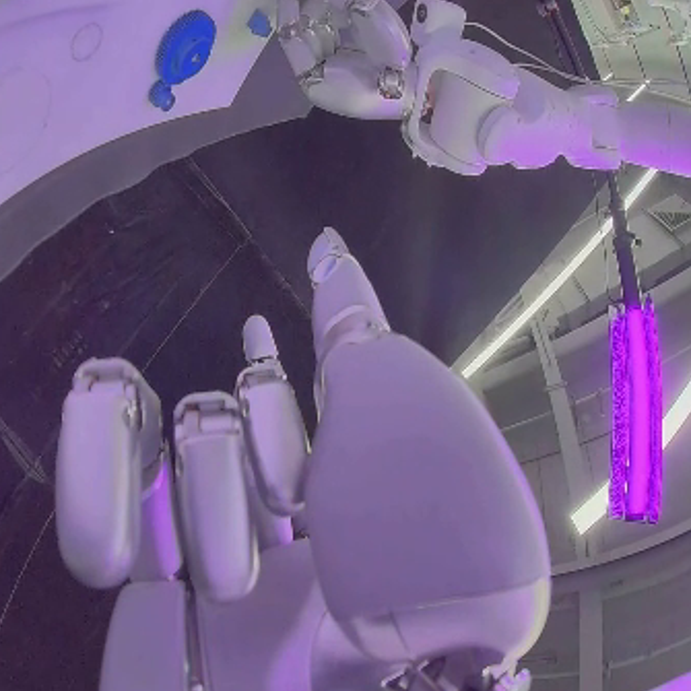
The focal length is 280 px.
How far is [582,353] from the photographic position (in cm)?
232.2

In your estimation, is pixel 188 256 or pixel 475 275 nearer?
pixel 188 256

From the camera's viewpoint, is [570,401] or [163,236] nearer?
[163,236]

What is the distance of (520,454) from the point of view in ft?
7.75

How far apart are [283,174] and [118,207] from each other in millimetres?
555

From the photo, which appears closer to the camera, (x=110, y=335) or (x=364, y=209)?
(x=110, y=335)

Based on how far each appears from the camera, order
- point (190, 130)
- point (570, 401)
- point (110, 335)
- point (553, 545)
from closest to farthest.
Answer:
point (190, 130)
point (110, 335)
point (553, 545)
point (570, 401)

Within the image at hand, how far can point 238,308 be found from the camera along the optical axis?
0.83 metres

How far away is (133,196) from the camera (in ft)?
2.00

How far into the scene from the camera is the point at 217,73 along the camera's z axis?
249 mm

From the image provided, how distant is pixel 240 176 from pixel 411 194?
648 mm

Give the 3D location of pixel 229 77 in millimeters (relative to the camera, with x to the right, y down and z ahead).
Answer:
(-142, -274, 275)

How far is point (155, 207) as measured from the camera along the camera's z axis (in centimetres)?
66.5

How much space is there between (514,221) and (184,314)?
4.439ft

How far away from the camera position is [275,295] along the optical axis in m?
0.93

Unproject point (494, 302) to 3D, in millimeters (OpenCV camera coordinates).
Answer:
(751, -184, 1296)

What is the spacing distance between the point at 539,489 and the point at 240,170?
9.537 feet

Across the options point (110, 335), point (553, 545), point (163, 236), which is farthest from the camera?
point (553, 545)

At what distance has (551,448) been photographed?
2.18 m

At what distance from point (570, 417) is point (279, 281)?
7.876ft

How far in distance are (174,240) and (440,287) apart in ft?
3.55

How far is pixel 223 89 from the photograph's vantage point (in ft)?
0.94

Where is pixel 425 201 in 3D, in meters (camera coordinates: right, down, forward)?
(0.327, -0.473, 1.059)
